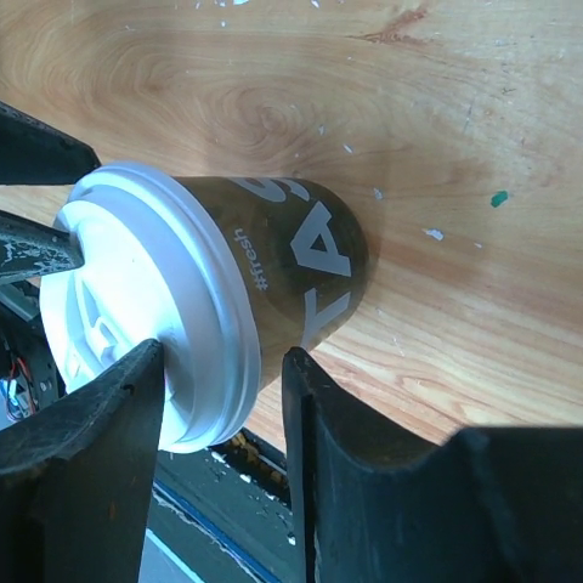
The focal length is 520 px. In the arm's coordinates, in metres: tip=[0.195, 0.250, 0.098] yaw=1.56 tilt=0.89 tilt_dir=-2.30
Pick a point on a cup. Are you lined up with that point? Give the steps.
Cup: pixel (305, 256)
Going straight down, the gripper lands at: (329, 301)
Error right in the picture ≈ 0.001 m
Error up in the picture ≈ 0.021 m
Picture right, in the arm's axes = (cos(yaw), sin(yaw)) = (cos(1.56), sin(1.56)) = (0.011, 1.000)
Picture up, in the arm's axes = (-sin(yaw), cos(yaw)) = (-1.000, 0.011)
Move = error right × picture right + error up × picture up = 0.001 × (0.011, 1.000) + 0.021 × (-1.000, 0.011) = (-0.021, 0.001) m
Goal = tip + move = (0.195, 0.250) + (-0.021, 0.001) = (0.174, 0.251) m
Length of the move = √((-0.021)² + 0.001²) = 0.021 m
Lined up (within 0.02 m)? 0.021 ≥ 0.02, so no
